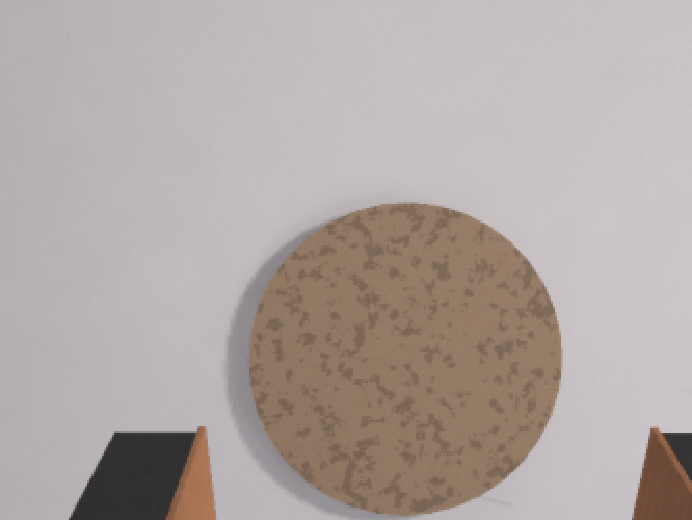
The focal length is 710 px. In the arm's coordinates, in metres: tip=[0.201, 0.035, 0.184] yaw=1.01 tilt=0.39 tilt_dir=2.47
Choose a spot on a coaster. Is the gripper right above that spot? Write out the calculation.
Coaster: at (406, 358)
Where the gripper would land: (382, 366)
Offset right in the image ~ 0.008 m
Offset up in the image ~ 0.003 m
Image right, in the arm's axes = (cos(yaw), sin(yaw)) = (cos(1.01), sin(1.01)) = (0.532, 0.847)
Image up, in the arm's axes = (-sin(yaw), cos(yaw)) = (-0.847, 0.532)
Move = offset right * image right + offset up * image up = 0.008 * (0.532, 0.847) + 0.003 * (-0.847, 0.532) = (0.002, 0.008) m
New position = tip + move = (0.201, 0.035) + (0.002, 0.008) = (0.203, 0.043) m
Length of the move = sqrt(0.002**2 + 0.008**2) = 0.008 m
Lined up (within 0.02 m)? 0.008 < 0.02, so yes
